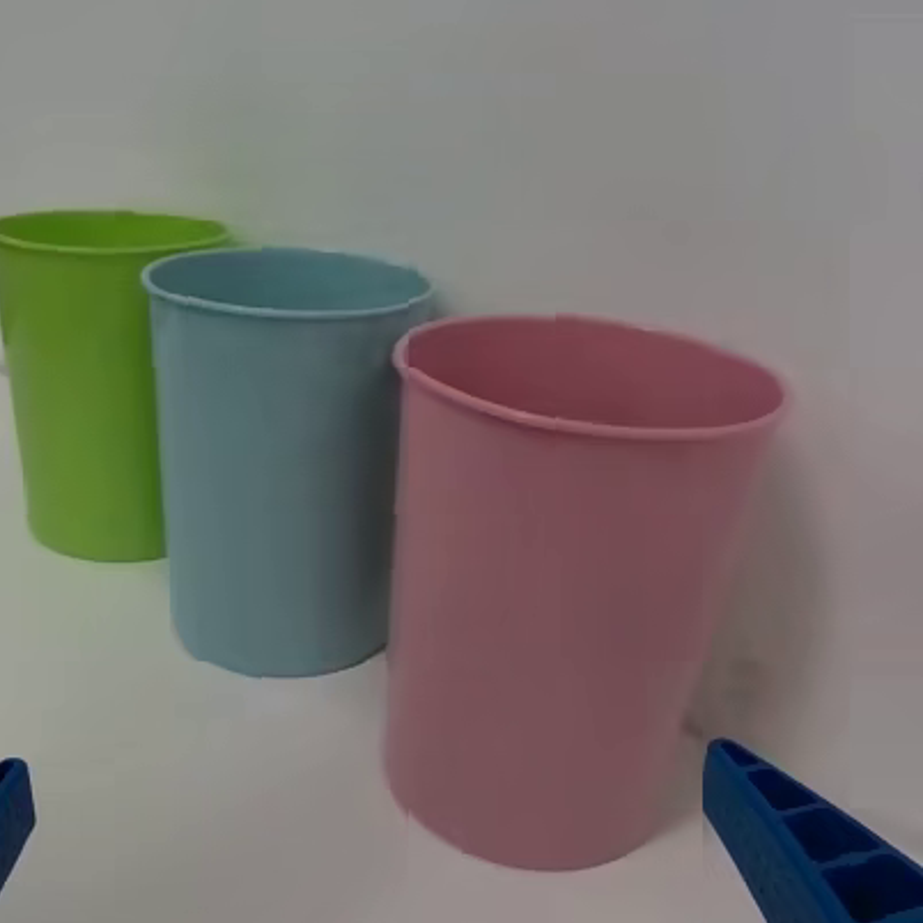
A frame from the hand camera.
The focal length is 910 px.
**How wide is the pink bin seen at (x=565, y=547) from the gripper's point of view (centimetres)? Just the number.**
13.6

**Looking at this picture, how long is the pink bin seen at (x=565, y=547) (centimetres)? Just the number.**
26.1

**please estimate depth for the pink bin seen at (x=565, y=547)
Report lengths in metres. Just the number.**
0.337

